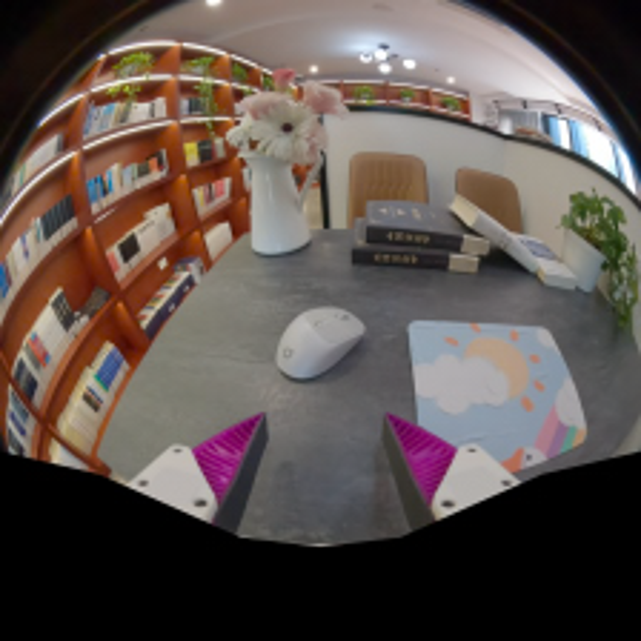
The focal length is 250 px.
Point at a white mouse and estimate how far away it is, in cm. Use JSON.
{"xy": [316, 341], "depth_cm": 25.1}
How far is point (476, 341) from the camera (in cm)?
27.1
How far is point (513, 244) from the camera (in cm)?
36.2
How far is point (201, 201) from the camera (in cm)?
171.5
